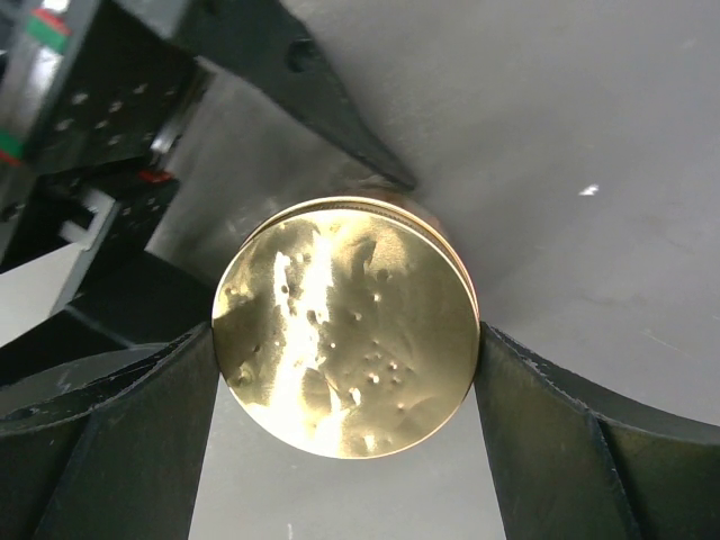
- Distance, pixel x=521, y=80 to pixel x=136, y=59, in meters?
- 0.135 meters
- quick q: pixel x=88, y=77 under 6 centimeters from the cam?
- no
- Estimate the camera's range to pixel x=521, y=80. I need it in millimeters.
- 168 millimeters
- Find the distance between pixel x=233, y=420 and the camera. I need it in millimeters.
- 228 millimeters
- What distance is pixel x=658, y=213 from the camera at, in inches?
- 6.8 inches
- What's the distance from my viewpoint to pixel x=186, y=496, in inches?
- 4.5 inches
